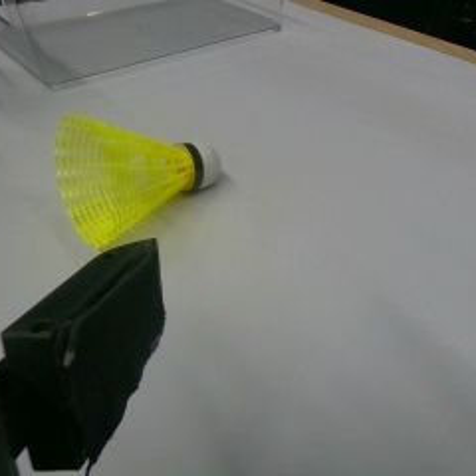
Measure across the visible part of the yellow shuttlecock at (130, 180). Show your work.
Physical size ≈ 5.4 cm
Endpoints: (116, 239), (142, 135)
Size in the image = √((142 − 116)² + (239 − 135)²) = 107 px
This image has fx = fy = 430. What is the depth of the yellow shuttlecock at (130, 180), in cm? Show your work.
Distance = focal length × physical size ÷ size in the image = 430 × 5.4 ÷ 107 = 21.7 cm
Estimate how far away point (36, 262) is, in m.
0.20
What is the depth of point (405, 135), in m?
0.31
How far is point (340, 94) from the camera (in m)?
0.35
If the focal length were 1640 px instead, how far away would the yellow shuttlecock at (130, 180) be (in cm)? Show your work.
Distance = focal length × physical size ÷ size in the image = 1640 × 5.4 ÷ 107 = 82.8 cm
